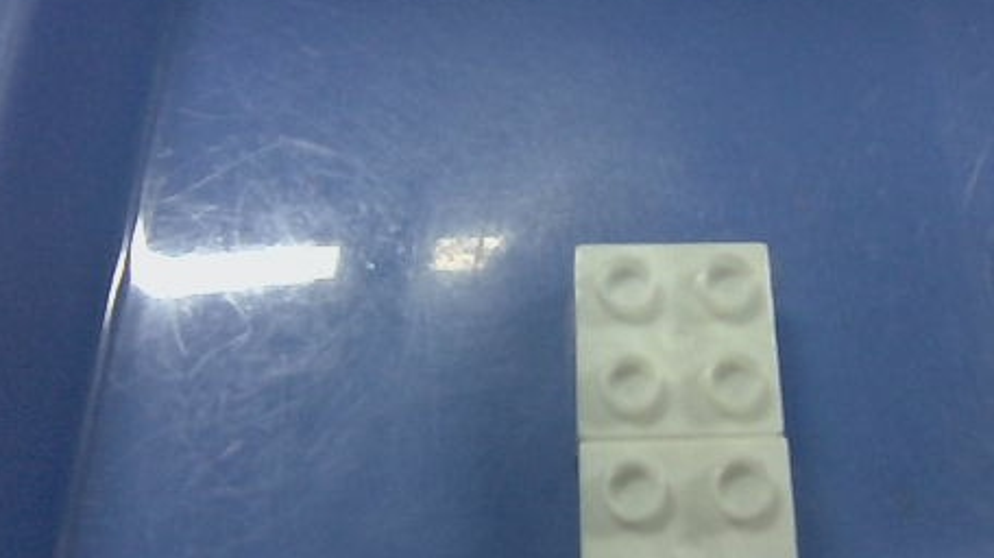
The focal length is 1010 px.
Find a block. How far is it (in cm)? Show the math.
Pixel: (689, 554)
Endpoints: (583, 552), (797, 547)
Apparent size = sqrt((797 - 583)^2 + (552 - 547)^2) = 214 px
Real size ≈ 3.1 cm
Distance from the camera = focal length * real size / apparent size = 1010 * 3.1 / 214 = 14.6 cm
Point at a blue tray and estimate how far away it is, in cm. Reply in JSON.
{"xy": [312, 46], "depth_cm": 19.6}
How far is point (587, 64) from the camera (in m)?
0.199
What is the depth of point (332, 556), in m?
0.163
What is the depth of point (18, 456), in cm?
15.6
